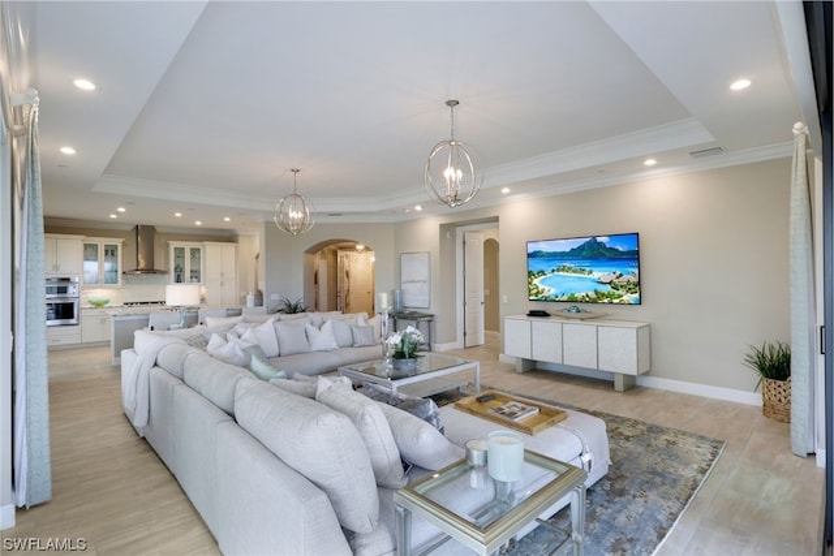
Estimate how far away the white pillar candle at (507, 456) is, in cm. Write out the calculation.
Edge pixels: (505, 430), (505, 483)
True size ~ 19.9 cm
Size in the image = 483 - 430 = 53 px
Focal length ~ 420 px
Distance = focal length * true size / size in the image = 420 * 19.9 / 53 = 157.7 cm
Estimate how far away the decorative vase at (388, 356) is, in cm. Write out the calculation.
Edge pixels: (389, 337), (387, 374)
True size ~ 40.9 cm
Size in the image = sqrt((389 - 387)**2 + (374 - 337)**2) = 37 px
Distance = focal length * true size / size in the image = 420 * 40.9 / 37 = 464.3 cm
